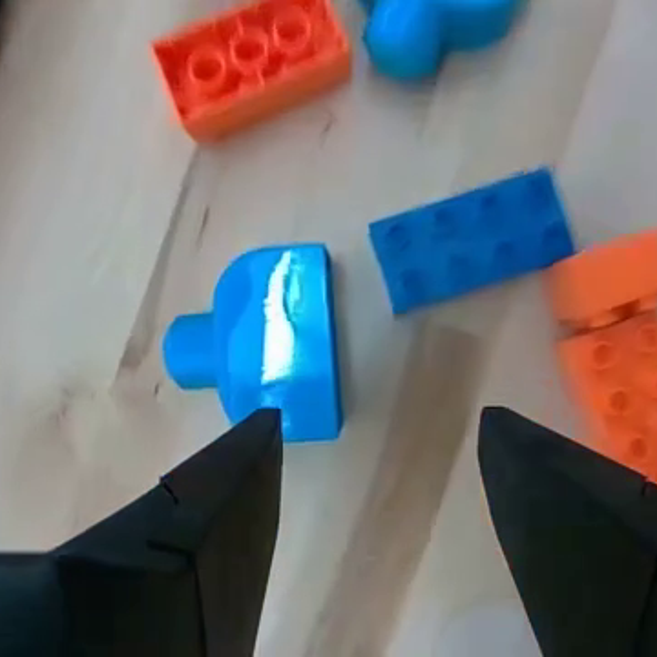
Question: With scissors working down from the picture's top, which of the orange studded block seen at (628, 365) or the dark blue studded block seen at (469, 238) do they reach first?
[a] the dark blue studded block
[b] the orange studded block
Answer: [a]

Question: From the middle of the image, which direction, right or left, should a sideways sweep go so that it meets the orange studded block seen at (628, 365) on its way to the border?
[a] left
[b] right
Answer: [b]

Question: Reading the camera's view from left to right, is the gripper reached after the orange studded block seen at (628, 365)?
[a] yes
[b] no
Answer: [b]

Question: Does the dark blue studded block seen at (469, 238) fall inside the left half of the frame?
[a] yes
[b] no
Answer: [b]

